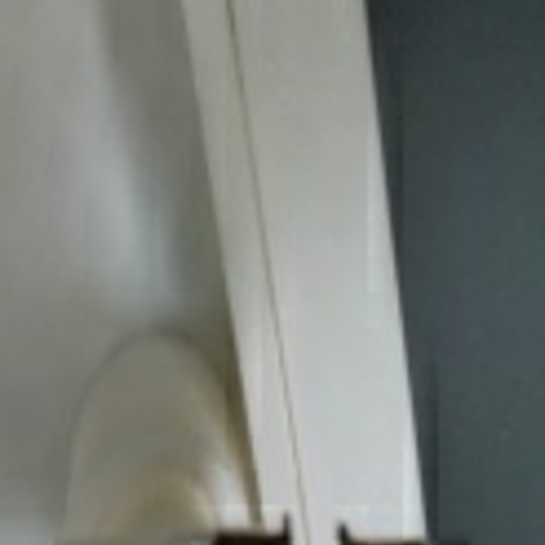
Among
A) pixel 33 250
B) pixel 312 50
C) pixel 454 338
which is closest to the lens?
pixel 312 50

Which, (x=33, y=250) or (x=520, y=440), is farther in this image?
(x=520, y=440)

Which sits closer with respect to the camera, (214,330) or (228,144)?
(228,144)

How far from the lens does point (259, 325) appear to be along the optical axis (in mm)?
116

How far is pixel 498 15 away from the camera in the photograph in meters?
0.142

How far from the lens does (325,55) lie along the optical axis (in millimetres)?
110

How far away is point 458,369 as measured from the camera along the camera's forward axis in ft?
0.508

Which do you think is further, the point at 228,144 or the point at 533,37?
the point at 533,37

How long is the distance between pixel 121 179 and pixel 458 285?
72 mm

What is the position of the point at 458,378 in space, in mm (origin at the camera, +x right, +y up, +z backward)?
(41, -13, -155)

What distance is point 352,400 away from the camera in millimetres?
121

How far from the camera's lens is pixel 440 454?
0.158 metres

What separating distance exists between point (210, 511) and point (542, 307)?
8.2cm

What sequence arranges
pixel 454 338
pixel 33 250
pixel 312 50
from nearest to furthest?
1. pixel 312 50
2. pixel 33 250
3. pixel 454 338

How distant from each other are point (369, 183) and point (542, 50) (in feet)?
0.174

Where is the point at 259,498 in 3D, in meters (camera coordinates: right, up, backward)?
(-0.002, -0.023, -0.125)

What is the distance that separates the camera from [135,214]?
0.442ft

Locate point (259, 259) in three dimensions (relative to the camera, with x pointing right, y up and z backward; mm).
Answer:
(-2, 1, -114)

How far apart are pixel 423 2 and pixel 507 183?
30mm

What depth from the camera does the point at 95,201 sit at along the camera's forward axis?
0.133 m

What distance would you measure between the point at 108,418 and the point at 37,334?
2.1 centimetres

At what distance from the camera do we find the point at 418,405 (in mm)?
155

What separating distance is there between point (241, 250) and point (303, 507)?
29 mm
